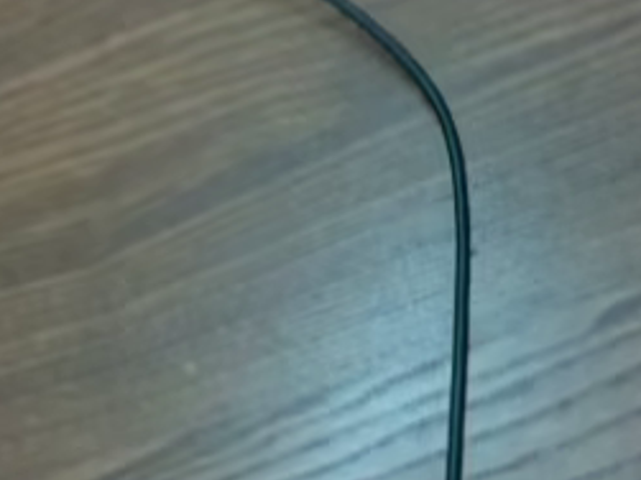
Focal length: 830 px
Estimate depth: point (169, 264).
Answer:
30.5 centimetres
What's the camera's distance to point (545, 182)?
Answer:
28.2 centimetres
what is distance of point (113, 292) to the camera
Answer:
30.8 centimetres
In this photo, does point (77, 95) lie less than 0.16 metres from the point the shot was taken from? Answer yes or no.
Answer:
no
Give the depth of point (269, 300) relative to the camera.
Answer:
29.3 centimetres
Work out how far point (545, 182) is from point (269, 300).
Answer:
10.2 centimetres
